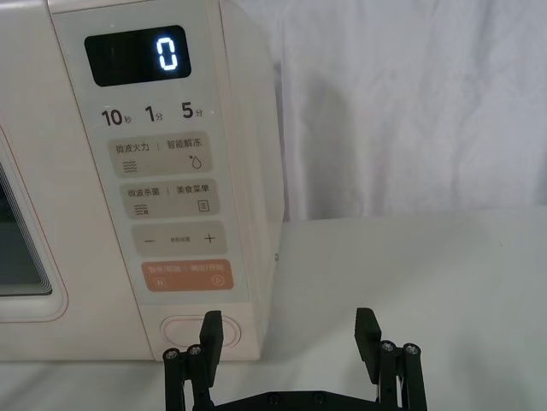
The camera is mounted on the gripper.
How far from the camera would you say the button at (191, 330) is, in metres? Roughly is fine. About 0.24 m.
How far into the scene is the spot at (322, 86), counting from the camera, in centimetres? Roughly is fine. About 49 cm.
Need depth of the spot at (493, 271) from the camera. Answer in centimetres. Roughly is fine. About 34 cm.
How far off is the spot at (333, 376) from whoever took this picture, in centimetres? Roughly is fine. About 24 cm.
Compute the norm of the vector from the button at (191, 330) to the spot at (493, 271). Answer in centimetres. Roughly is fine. About 30 cm.
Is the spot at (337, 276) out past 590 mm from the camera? No.
